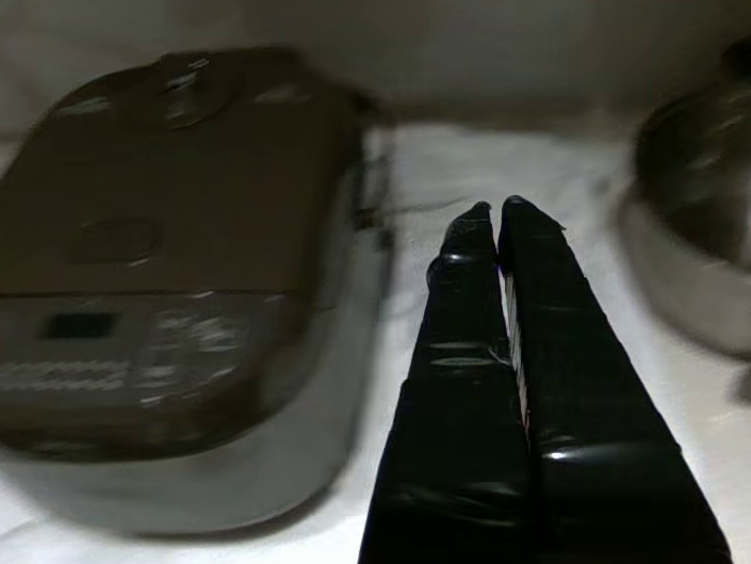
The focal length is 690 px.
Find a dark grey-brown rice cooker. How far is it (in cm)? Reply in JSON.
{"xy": [142, 340], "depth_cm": 37.2}
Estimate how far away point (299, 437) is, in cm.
40.2
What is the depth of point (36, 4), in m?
0.711
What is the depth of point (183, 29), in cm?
72.3
